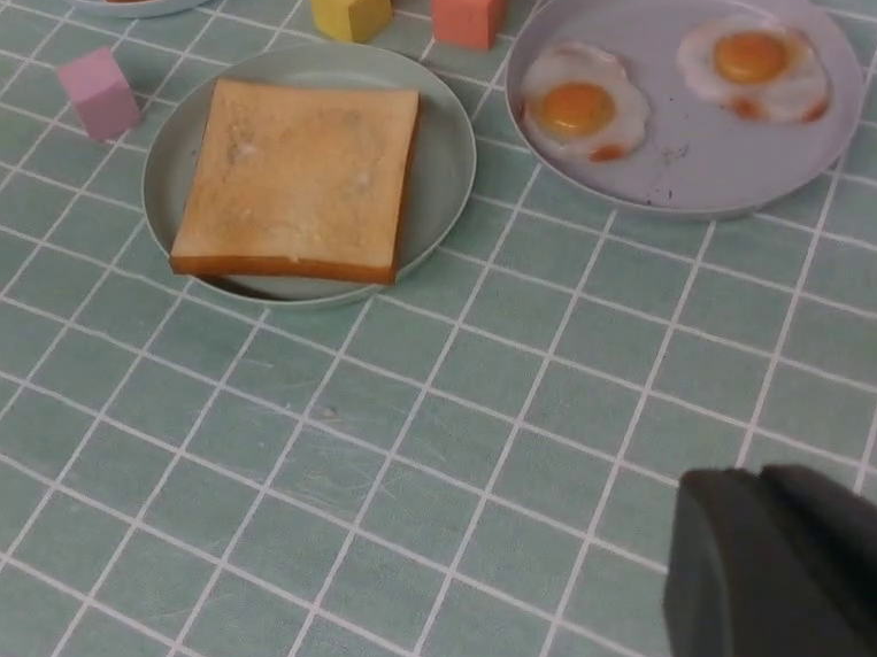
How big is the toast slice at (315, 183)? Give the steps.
Actual size ≈ 11.5 cm
Edges: (194, 176), (405, 189)
Apparent size = sqrt((405 - 194)^2 + (189 - 176)^2) = 211 px
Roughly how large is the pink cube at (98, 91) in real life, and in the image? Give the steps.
Actual size ≈ 4.9 cm
Edges: (80, 58), (121, 134)
Apparent size = sqrt((121 - 80)^2 + (134 - 58)^2) = 86 px
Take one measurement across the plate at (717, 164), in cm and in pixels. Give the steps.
Actual size ≈ 19.0 cm
Edges: (508, 60), (860, 119)
Apparent size = sqrt((860 - 508)^2 + (119 - 60)^2) = 357 px
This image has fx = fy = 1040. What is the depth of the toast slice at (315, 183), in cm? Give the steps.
Distance = focal length * actual size / apparent size = 1040 * 11.5 / 211 = 56.7 cm
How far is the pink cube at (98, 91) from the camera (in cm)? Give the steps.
Distance = focal length * actual size / apparent size = 1040 * 4.9 / 86 = 59.3 cm
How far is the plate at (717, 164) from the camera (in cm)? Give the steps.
Distance = focal length * actual size / apparent size = 1040 * 19.0 / 357 = 55.4 cm
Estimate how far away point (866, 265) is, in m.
0.518
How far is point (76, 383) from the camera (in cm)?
53.8
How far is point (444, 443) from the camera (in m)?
0.494
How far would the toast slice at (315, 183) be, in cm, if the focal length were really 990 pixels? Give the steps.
Distance = focal length * actual size / apparent size = 990 * 11.5 / 211 = 54.0 cm
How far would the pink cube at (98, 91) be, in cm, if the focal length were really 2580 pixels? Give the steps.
Distance = focal length * actual size / apparent size = 2580 * 4.9 / 86 = 147.0 cm
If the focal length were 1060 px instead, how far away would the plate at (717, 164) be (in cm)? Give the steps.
Distance = focal length * actual size / apparent size = 1060 * 19.0 / 357 = 56.4 cm
